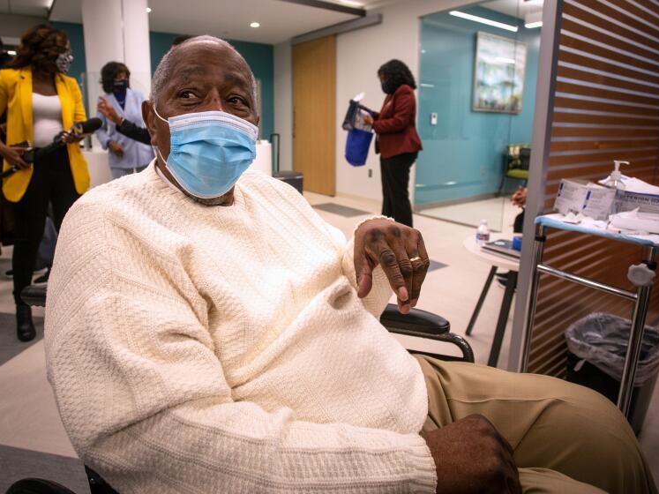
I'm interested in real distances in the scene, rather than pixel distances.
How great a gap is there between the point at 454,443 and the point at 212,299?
0.44 metres

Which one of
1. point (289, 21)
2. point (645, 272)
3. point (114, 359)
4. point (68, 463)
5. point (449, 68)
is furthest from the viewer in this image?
point (289, 21)

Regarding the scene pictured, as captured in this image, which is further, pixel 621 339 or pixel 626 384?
pixel 621 339

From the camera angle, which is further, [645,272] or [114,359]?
[645,272]

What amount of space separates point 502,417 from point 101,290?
0.77 metres

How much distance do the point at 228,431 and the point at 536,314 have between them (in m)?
1.40

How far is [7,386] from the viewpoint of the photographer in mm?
1994

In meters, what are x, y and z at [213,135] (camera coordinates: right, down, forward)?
(-0.22, -0.21, 0.90)

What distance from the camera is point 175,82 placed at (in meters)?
0.92

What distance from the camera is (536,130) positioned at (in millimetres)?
1516

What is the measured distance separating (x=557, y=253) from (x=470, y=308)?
3.87 ft

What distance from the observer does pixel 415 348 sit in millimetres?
2335

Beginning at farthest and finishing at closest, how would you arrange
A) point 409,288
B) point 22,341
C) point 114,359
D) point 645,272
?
point 22,341
point 645,272
point 409,288
point 114,359

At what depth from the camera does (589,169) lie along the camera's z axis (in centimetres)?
179

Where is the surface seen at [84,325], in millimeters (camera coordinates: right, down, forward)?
(-325, 105, 634)

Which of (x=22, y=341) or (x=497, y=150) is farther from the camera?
(x=497, y=150)

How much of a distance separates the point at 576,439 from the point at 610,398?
90 cm

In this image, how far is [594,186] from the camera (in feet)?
4.91

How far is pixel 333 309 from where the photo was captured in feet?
3.02

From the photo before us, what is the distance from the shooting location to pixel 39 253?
297 centimetres

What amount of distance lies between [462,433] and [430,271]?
288cm

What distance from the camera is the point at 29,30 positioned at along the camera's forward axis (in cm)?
218

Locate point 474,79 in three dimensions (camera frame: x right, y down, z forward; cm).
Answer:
(171, -198, 552)
